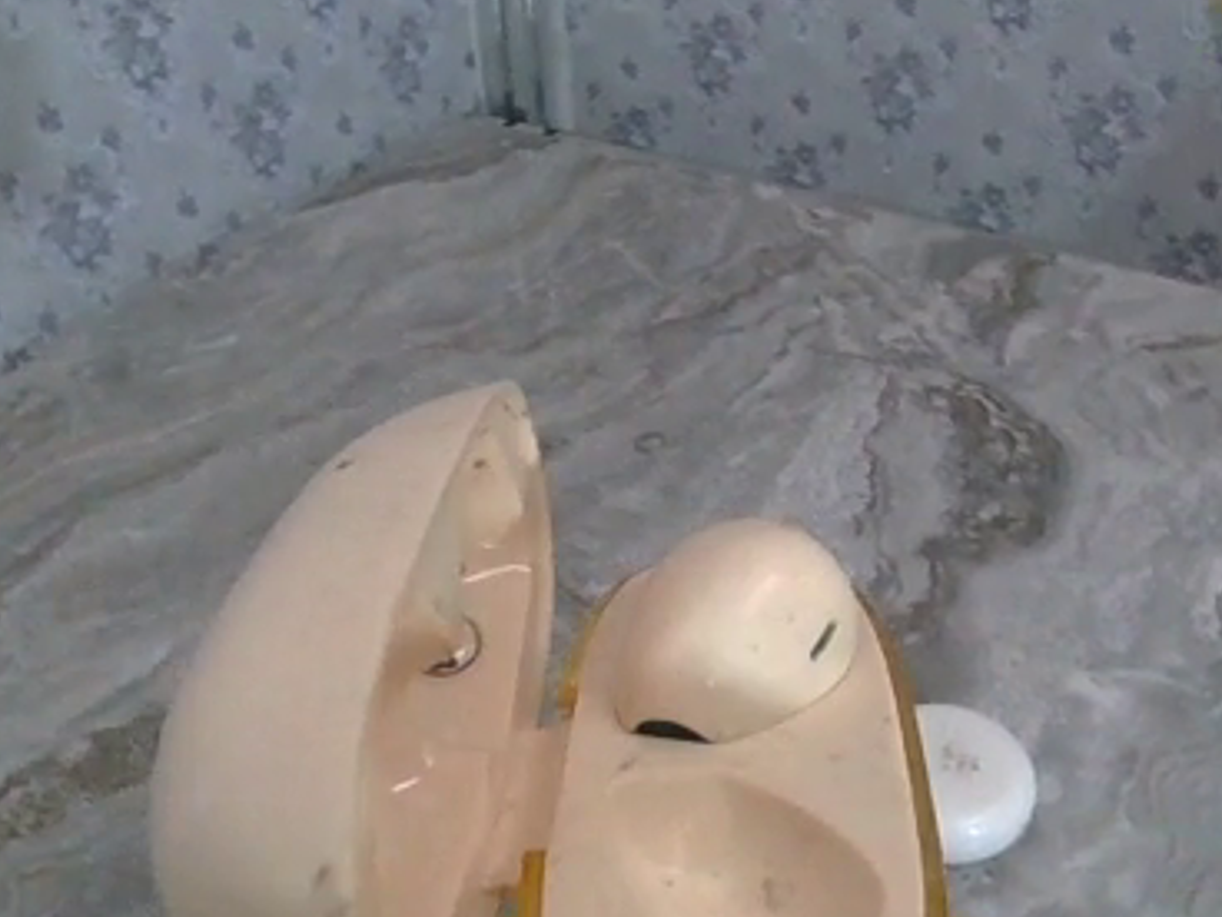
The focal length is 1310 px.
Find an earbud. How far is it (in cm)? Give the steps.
Position in the image: (745, 619)
Opposite edges: (632, 619), (853, 646)
Size in the image = √((853 - 632)² + (646 - 619)²) = 223 px
Physical size ≈ 1.4 cm
Distance from the camera = focal length × physical size / size in the image = 1310 × 1.4 / 223 = 8.2 cm
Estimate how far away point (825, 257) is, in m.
0.631
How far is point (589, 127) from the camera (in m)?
0.839
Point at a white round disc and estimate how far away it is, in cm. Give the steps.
Position in the image: (981, 775)
Opposite edges: (970, 713), (997, 853)
Size in the image = √((997 - 970)² + (853 - 713)²) = 143 px
Physical size ≈ 4.0 cm
Distance from the camera = focal length × physical size / size in the image = 1310 × 4.0 / 143 = 36.6 cm
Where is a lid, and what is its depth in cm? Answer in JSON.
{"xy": [347, 782], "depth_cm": 5.6}
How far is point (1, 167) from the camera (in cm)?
55.0
